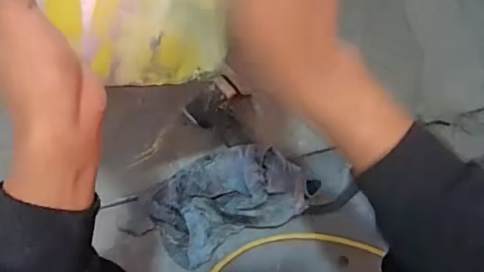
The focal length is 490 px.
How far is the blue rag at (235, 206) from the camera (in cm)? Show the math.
Endpoints: (161, 242), (301, 168)
True size ≈ 22.4 cm
Size in the image = √((301 - 161)² + (242 - 168)²) = 158 px
Depth = focal length · true size / size in the image = 490 · 22.4 / 158 = 69.5 cm
